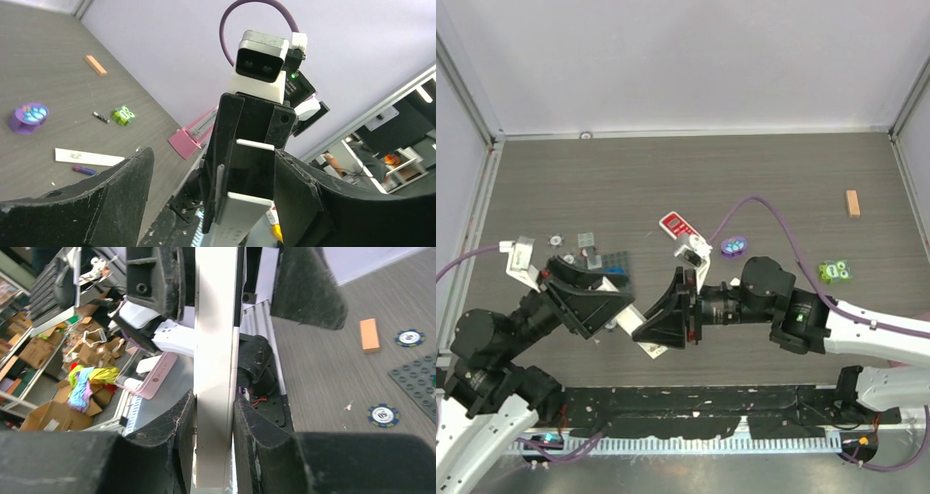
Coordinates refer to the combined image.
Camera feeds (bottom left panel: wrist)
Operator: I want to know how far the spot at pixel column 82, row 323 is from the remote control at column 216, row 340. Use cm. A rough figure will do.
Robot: 401
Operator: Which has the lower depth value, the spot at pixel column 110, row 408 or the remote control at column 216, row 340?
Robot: remote control at column 216, row 340
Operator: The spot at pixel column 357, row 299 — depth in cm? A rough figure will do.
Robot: 50
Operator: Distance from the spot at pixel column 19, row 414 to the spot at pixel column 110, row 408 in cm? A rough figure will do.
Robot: 139
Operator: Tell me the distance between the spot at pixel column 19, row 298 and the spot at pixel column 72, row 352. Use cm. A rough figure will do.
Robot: 105
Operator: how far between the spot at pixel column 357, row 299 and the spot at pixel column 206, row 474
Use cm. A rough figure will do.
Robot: 54
